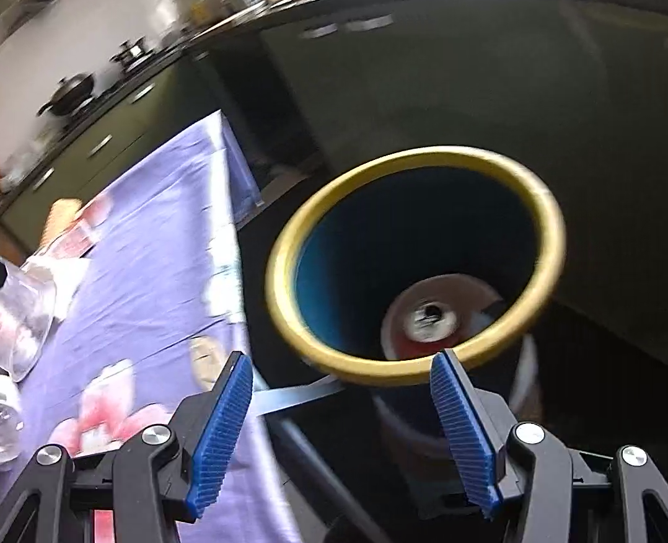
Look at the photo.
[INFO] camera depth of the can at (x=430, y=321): 15 in
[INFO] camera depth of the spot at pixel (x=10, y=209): 54 in
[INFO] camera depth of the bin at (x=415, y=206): 15 in
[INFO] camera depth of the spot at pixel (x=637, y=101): 13 in
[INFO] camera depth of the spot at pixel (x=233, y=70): 52 in
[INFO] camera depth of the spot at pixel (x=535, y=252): 10 in
